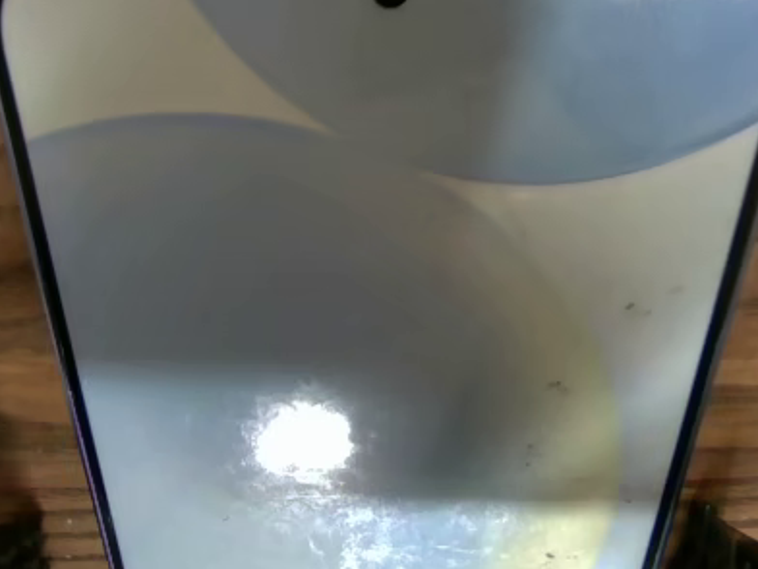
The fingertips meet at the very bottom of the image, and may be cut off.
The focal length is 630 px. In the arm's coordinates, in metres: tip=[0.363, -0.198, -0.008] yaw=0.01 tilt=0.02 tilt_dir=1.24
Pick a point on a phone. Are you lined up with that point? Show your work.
Phone: at (393, 194)
Where the gripper would land: (335, 560)
Error right in the picture ≈ 0.006 m
Error up in the picture ≈ 0.057 m
Picture right, in the arm's axes = (cos(yaw), sin(yaw)) = (cos(0.01), sin(0.01)) = (1.000, 0.010)
Picture up, in the arm's axes = (-sin(yaw), cos(yaw)) = (-0.010, 1.000)
Move = error right × picture right + error up × picture up = 0.006 × (1.000, 0.010) + 0.057 × (-0.010, 1.000) = (0.005, 0.057) m
Target = tip + move = (0.363, -0.198) + (0.005, 0.057) = (0.368, -0.141) m
Distance to move = √(0.005² + 0.057²) = 0.057 m
Lined up (within 0.02 m)? 0.057 ≥ 0.02, so no
